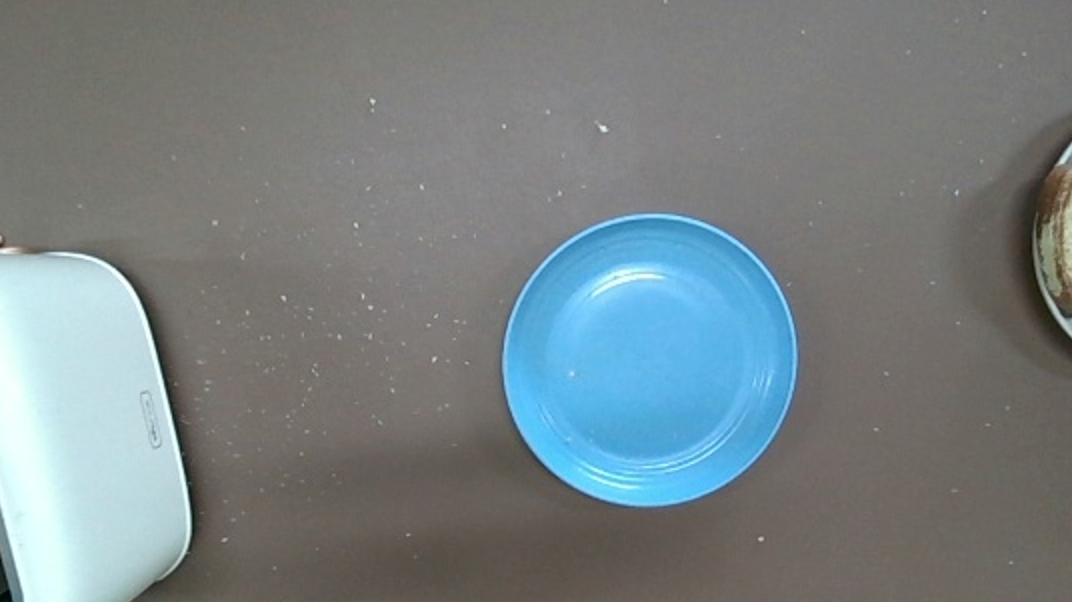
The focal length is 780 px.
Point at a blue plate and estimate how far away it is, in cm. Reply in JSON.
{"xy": [651, 337], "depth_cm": 53.5}
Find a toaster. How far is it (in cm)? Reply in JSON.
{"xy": [33, 453], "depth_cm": 38.1}
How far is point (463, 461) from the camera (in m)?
0.549
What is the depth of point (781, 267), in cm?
53.9
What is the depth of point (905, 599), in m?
0.575
